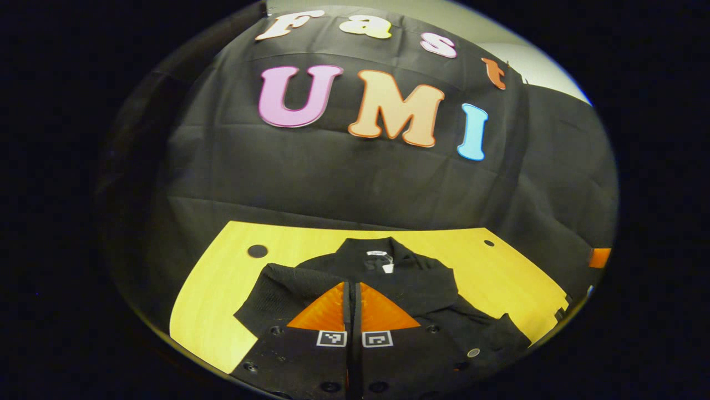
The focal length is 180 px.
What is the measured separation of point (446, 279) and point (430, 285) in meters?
0.051

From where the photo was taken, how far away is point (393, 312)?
8.7cm

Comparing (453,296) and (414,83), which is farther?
(414,83)

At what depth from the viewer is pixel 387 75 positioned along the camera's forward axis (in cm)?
47.3

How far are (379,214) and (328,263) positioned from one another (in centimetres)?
36.5

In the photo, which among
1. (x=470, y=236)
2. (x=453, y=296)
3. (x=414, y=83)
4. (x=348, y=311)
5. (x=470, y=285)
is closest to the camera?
(x=348, y=311)

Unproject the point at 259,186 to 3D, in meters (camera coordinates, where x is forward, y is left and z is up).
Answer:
(0.585, 0.355, 0.066)

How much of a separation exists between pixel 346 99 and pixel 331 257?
564mm

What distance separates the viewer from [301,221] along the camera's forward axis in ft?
2.165

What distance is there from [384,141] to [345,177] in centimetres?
20.0

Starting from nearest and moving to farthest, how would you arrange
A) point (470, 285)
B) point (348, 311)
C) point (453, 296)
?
point (348, 311) < point (453, 296) < point (470, 285)

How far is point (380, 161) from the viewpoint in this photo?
0.604 m

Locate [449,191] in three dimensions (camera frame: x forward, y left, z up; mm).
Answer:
(644, -388, 47)

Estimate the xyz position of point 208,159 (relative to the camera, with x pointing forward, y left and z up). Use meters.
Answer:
(0.488, 0.567, 0.187)

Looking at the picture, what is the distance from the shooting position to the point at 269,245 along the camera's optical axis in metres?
0.391

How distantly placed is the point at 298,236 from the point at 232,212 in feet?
1.206

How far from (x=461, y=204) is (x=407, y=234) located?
1.061 feet

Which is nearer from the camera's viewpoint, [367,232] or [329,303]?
[329,303]

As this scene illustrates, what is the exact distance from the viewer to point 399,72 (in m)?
0.468

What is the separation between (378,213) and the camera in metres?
0.676

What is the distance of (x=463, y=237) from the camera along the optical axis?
1.983 feet

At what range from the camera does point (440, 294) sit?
28.4 centimetres
